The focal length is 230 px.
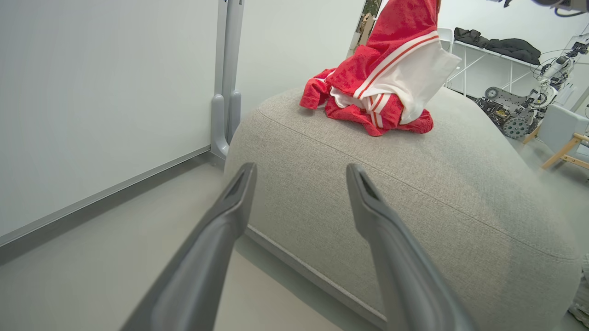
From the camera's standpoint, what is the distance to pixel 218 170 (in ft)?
2.318

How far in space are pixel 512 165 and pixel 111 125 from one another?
0.708m

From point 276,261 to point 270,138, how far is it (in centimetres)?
30.5

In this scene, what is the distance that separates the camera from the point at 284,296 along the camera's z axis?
44.7cm

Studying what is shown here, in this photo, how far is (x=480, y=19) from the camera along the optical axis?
114.21 inches

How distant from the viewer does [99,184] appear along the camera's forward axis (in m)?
0.443

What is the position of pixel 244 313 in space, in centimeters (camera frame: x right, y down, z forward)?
(-9.3, 28.6, 40.5)

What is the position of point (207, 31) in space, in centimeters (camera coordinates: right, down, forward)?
(-20.0, -28.9, 50.5)

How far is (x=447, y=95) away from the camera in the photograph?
0.692 meters

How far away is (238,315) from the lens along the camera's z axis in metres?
0.399

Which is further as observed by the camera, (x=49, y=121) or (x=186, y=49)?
(x=186, y=49)

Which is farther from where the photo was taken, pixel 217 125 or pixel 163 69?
pixel 217 125

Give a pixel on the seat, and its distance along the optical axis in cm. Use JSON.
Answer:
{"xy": [413, 193], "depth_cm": 28.6}

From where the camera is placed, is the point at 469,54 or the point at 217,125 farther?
the point at 469,54

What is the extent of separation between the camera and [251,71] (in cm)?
69.4

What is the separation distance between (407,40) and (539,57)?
386.3 centimetres

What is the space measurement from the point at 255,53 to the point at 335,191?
540 mm

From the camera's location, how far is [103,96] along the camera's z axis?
382 mm
